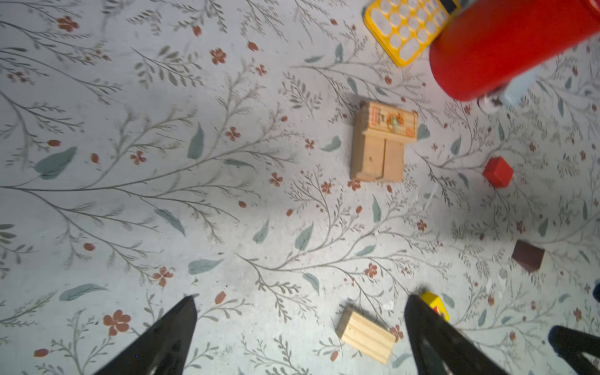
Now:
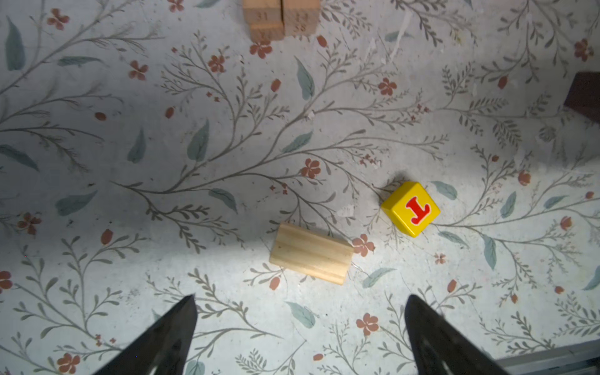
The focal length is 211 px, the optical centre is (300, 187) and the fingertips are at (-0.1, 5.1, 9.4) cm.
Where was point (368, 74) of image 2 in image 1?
[412, 215]
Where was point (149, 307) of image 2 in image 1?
[237, 365]
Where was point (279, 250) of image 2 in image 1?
[349, 331]
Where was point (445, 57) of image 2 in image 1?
[453, 215]
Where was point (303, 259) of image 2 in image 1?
[363, 341]
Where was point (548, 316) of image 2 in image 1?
out of view
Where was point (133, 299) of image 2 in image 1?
[226, 356]
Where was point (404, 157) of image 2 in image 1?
[427, 273]
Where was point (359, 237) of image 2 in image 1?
[394, 326]
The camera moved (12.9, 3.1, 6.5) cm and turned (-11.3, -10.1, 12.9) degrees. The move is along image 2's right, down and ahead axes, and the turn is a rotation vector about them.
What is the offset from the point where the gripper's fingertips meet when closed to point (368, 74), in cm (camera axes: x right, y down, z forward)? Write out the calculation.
Same point in image 1: (412, 215)
Lens distortion: small
With the camera's turn undone = (412, 215) rotated by (11.3, 10.1, -12.9) degrees = (465, 141)
Parallax in x = 465 - 368 = 97 px
Pixels from centre = 465 - 300 = 165 px
Depth = (focal length × move right - pixels from centre × move ahead) / parallax = (211 × 12.9 - 165 × 6.5) / 97 = (2721.9 - 1072.5) / 97 = 1649.4 / 97 = 17.0 cm
Right of the camera ≈ 5.5 cm
Down from the camera ≈ -8.5 cm
From the fingertips = (right, down, depth) - fingertips = (5.5, -8.5, 17.0) - (-0.1, 5.1, 9.4) = (5.6, -13.6, 7.6) cm
Between the fingers? no
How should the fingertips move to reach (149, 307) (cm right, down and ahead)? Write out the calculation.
Same point in image 1: (237, 365)
Lens distortion: small
With the camera's turn undone = (237, 365) rotated by (11.3, 10.1, -12.9) degrees = (312, 305)
Parallax in x = 312 - 149 = 163 px
Pixels from centre = 312 - 300 = 12 px
Depth = (focal length × move right - pixels from centre × move ahead) / parallax = (211 × 12.9 - 12 × 6.5) / 163 = (2721.9 - 78) / 163 = 2643.9 / 163 = 16.2 cm
Right of the camera ≈ -11.6 cm
Down from the camera ≈ 8.6 cm
From the fingertips = (right, down, depth) - fingertips = (-11.6, 8.6, 16.2) - (-0.1, 5.1, 9.4) = (-11.5, 3.5, 6.8) cm
Between the fingers? no
